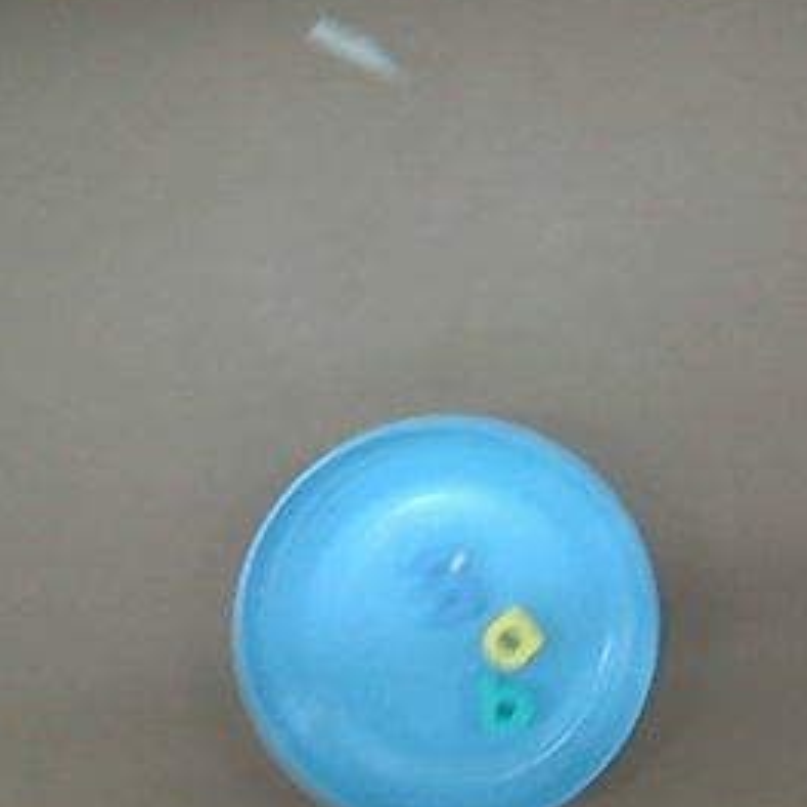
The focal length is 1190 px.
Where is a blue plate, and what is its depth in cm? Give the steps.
Position in the image: (434, 526)
Endpoints: (234, 629), (658, 629)
Apparent span = 658 − 234 = 424 px
Real span ≈ 19.9 cm
Depth = focal length × real span ÷ apparent span = 1190 × 19.9 ÷ 424 = 55.9 cm
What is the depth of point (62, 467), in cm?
57.8
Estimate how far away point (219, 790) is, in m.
0.58
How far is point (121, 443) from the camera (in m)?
0.58
